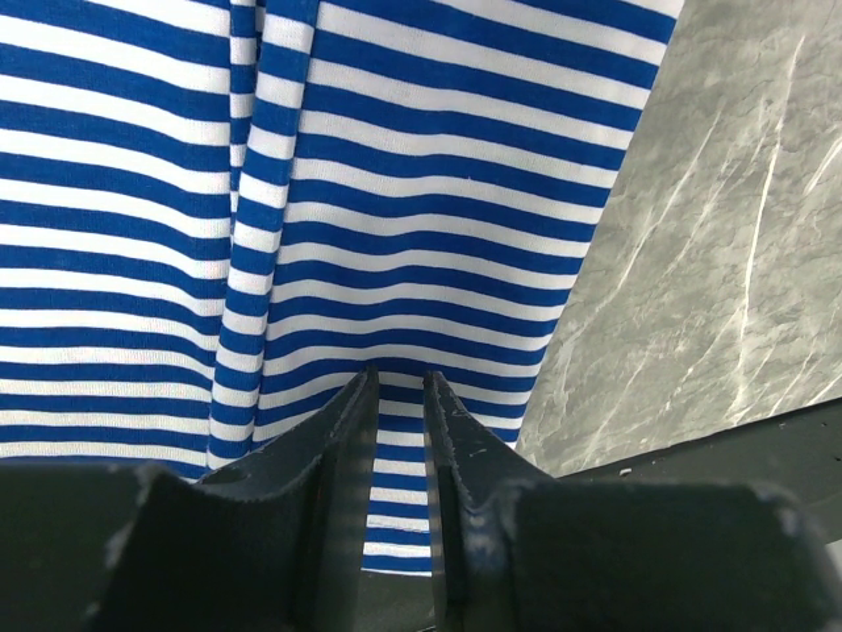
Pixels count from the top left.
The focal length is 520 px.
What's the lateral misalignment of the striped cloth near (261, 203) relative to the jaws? 29 mm to the left
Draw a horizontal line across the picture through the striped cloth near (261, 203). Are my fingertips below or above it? below
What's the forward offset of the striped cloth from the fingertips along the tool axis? 11 mm
